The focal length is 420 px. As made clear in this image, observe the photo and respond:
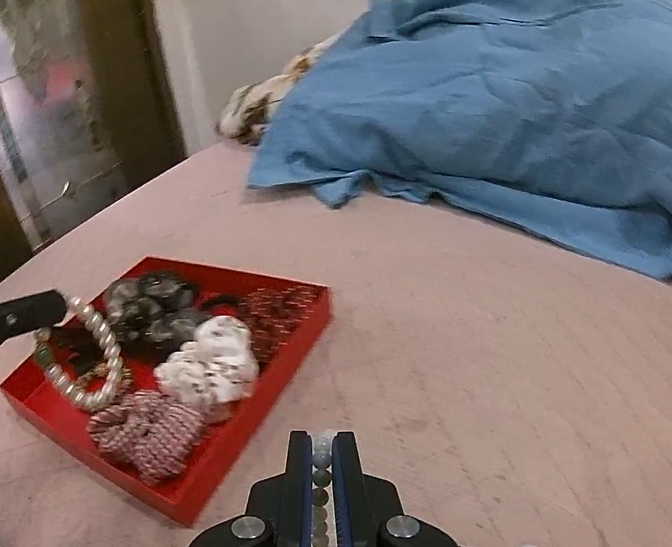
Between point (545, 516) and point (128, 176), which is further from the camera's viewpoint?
point (128, 176)

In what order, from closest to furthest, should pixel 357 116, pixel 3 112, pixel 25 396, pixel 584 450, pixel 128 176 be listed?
1. pixel 584 450
2. pixel 25 396
3. pixel 357 116
4. pixel 3 112
5. pixel 128 176

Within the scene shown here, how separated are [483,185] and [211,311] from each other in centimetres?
41.4

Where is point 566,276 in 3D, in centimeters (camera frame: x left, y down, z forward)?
(-26.6, -0.5, 43.5)

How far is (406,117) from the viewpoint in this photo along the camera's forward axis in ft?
1.950

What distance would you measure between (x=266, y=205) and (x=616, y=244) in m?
0.511

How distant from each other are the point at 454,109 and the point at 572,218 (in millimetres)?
223

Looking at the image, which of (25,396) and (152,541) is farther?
(25,396)

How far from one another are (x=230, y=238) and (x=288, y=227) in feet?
0.262

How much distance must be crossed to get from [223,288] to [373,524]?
0.384 m

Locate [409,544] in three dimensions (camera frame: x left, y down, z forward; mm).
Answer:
(-14, 48, 63)

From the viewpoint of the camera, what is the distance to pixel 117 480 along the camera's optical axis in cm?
23.4

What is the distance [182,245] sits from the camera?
1.822ft

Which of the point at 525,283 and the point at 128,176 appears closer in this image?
the point at 525,283

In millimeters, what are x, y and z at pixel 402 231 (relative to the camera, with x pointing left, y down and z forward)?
(-86, -56, 540)

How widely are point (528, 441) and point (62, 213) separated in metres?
1.164

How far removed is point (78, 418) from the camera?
0.970 ft

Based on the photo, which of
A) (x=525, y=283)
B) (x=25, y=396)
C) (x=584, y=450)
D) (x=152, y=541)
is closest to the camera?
(x=152, y=541)

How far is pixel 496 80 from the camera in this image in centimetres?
55.2

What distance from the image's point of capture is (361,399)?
1.028 ft

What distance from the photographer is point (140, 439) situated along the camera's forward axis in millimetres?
246

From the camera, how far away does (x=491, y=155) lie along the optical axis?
21.62 inches

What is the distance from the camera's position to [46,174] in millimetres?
898
